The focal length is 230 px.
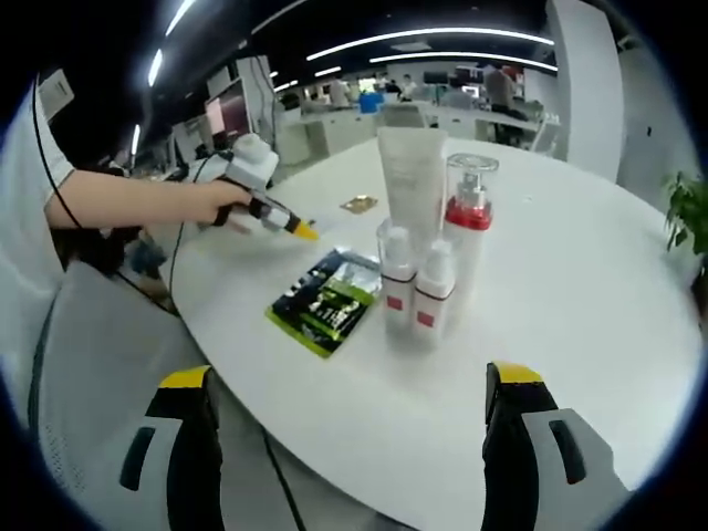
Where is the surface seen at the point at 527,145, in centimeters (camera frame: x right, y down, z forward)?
(217.6, -149.0, 198.3)

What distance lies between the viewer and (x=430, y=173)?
165mm

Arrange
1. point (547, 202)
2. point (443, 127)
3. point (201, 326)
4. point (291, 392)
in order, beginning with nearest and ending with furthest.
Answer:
point (291, 392)
point (201, 326)
point (547, 202)
point (443, 127)

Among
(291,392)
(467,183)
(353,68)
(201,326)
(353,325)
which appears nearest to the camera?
(467,183)

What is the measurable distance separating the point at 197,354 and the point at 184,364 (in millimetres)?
26

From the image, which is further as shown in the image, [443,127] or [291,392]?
[443,127]

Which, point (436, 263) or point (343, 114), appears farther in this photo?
point (343, 114)

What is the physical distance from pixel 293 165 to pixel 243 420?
3.70 m

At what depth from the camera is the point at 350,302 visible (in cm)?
27.8

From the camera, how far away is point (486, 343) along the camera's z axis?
205 millimetres

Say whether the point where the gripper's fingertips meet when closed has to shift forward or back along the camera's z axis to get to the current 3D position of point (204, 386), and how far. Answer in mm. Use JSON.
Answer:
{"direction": "back", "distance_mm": 51}

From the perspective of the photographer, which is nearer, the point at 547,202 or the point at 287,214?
the point at 287,214

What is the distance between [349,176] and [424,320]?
543 millimetres

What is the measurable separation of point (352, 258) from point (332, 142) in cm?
290.1

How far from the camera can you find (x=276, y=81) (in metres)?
3.63

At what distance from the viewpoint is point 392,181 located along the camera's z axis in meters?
0.19

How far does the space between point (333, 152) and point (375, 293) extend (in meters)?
3.00

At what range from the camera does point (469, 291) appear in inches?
7.86

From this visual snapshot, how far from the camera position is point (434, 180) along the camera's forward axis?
0.17 meters

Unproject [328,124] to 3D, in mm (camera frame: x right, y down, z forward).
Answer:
(-283, -1821, 2609)

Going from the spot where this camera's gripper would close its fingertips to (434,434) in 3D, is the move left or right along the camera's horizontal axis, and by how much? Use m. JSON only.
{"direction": "right", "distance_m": 0.060}

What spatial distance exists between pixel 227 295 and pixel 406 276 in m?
0.29

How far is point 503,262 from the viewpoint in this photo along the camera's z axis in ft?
0.93

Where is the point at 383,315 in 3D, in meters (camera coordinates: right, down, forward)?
(0.038, 0.056, 0.261)

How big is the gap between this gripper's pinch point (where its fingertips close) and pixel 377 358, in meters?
0.10

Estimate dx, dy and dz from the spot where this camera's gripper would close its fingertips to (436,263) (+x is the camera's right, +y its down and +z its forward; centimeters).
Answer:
(4.8, -5.7, 2.7)

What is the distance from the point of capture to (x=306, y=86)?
384.9 centimetres
